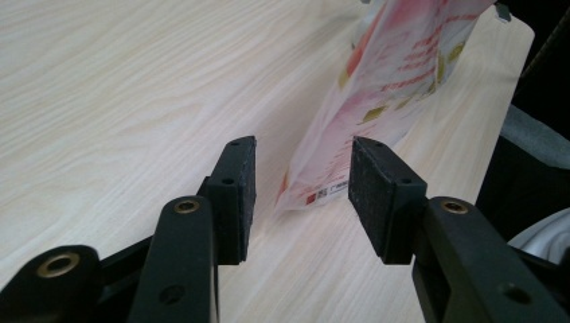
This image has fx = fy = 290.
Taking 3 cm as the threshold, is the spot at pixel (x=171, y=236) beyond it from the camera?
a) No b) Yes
b

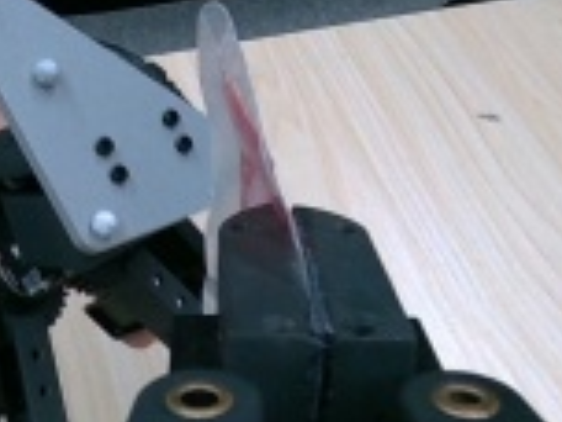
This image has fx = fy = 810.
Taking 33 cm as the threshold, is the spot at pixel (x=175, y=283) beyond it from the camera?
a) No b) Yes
a

